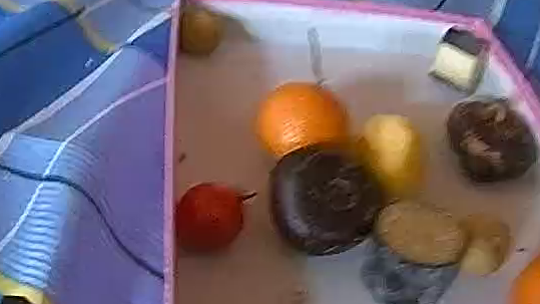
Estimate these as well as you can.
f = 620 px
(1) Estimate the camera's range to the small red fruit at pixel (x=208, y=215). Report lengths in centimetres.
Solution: 22.5 cm.
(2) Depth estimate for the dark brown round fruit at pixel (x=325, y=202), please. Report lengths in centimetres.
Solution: 23.0 cm.
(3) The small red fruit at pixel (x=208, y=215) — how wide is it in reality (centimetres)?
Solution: 2.5 cm.
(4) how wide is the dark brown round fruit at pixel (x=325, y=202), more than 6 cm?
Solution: No.
